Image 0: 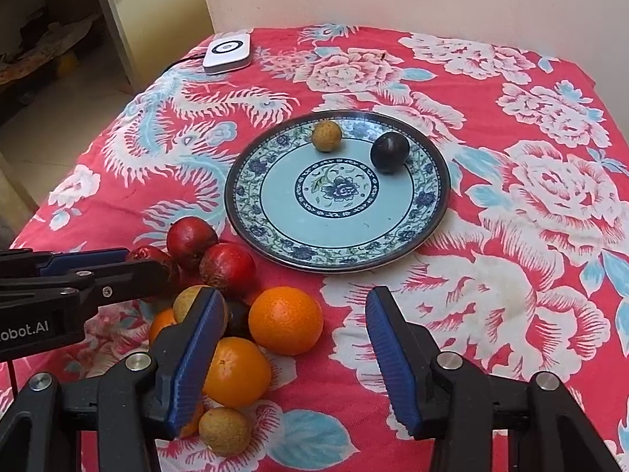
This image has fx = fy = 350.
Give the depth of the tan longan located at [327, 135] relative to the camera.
around 0.247 meters

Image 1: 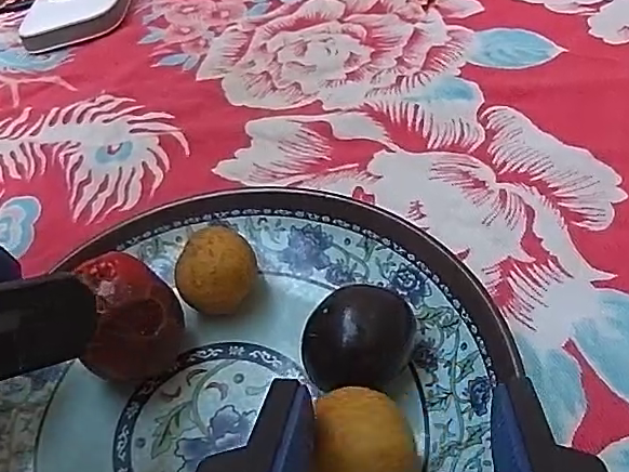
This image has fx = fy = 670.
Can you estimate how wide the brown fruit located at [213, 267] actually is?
around 0.023 meters

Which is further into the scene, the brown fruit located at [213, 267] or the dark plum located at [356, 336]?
the brown fruit

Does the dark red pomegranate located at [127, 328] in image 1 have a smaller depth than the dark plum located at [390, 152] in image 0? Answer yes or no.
yes

